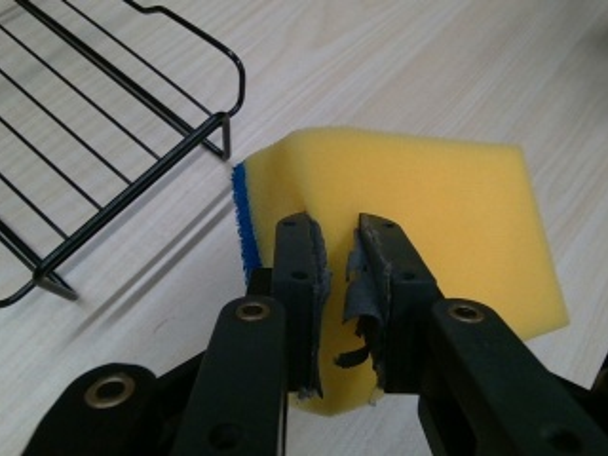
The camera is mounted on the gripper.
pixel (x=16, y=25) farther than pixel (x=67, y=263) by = 2.2 inches
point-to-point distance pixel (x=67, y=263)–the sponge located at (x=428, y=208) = 6.9 inches
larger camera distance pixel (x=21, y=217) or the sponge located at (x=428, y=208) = pixel (x=21, y=217)
